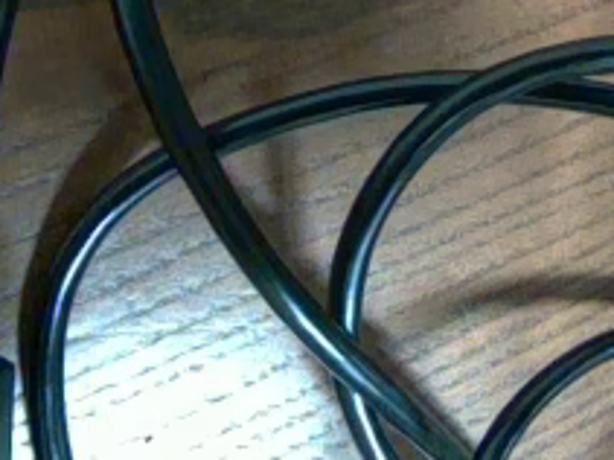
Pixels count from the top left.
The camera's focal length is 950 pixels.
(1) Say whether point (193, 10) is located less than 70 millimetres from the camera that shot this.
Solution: No.
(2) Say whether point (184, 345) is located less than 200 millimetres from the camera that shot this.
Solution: Yes.
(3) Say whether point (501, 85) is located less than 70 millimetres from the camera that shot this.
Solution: No.
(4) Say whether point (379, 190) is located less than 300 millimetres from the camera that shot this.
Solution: Yes.
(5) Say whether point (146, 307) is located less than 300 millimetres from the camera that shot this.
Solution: Yes.
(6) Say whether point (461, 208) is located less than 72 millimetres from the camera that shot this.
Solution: No.
